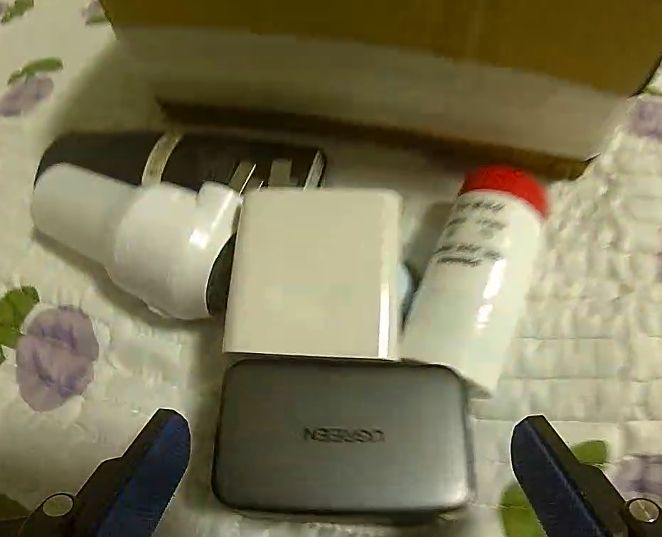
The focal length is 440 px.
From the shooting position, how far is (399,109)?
0.159 m

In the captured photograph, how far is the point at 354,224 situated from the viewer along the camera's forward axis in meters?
0.125

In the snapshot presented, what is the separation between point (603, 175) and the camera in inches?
6.79

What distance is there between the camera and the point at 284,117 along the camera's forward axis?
18.2 cm

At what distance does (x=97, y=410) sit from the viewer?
134mm

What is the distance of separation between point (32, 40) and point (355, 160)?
29.7 centimetres

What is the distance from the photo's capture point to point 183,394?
138 mm

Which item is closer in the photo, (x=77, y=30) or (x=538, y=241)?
(x=538, y=241)

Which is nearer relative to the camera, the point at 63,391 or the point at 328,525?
the point at 328,525

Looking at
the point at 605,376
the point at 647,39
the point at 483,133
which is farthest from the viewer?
the point at 483,133

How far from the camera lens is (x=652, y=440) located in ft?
0.362

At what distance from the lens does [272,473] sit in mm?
100

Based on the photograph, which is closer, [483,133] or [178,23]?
[178,23]

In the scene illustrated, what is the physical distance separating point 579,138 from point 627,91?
3.2cm

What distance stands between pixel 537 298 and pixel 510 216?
3.5 cm

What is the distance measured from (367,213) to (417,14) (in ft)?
0.213

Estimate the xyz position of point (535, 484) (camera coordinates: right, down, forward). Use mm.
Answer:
(49, 51, 87)

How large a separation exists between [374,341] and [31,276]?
0.151m

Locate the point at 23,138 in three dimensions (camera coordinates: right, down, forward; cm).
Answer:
(-17.9, -7.8, 20.1)

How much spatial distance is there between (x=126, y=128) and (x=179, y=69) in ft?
0.187

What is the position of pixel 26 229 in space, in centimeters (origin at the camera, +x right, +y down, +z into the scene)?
(-14.5, -2.1, 17.2)

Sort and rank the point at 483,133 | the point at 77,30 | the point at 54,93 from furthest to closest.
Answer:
the point at 77,30 → the point at 54,93 → the point at 483,133

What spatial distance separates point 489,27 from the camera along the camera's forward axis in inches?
4.49
